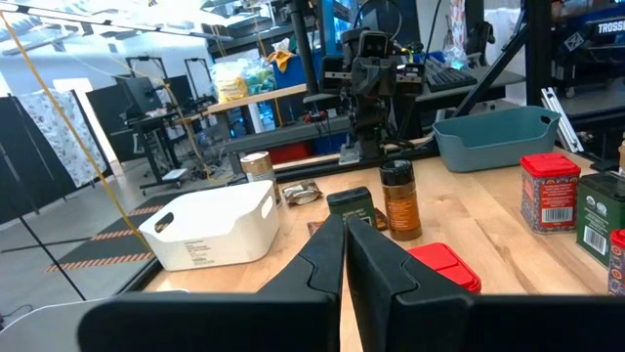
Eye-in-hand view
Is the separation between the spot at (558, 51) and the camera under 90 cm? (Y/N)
Y
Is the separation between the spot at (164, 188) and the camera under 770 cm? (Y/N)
Y
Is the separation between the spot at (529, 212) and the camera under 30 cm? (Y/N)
N
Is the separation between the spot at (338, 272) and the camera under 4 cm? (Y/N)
N
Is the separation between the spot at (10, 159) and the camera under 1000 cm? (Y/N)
Y
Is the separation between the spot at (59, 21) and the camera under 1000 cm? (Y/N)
Y
